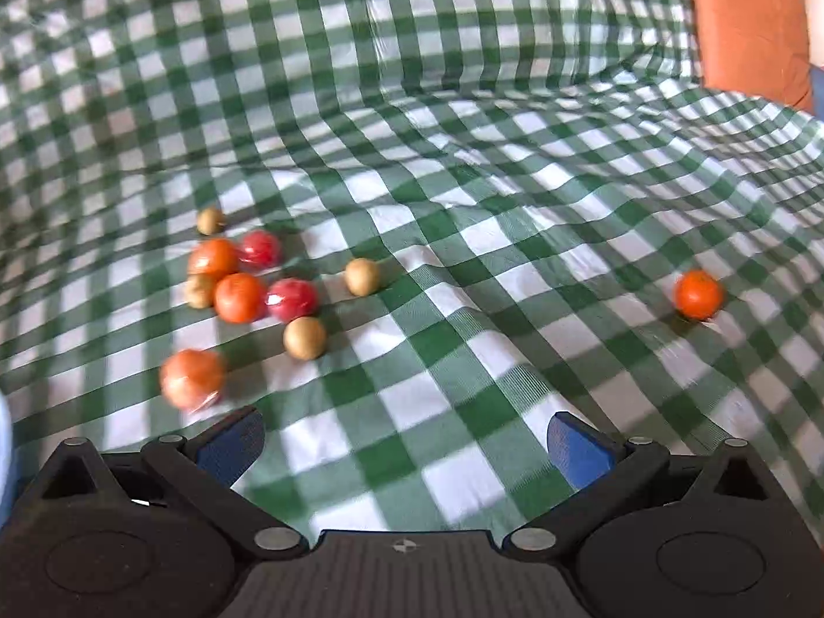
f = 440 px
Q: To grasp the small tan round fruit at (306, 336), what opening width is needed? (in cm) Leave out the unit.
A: 2.8
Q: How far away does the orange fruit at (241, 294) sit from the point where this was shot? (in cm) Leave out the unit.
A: 28.7
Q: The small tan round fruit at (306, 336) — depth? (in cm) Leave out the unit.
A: 26.7
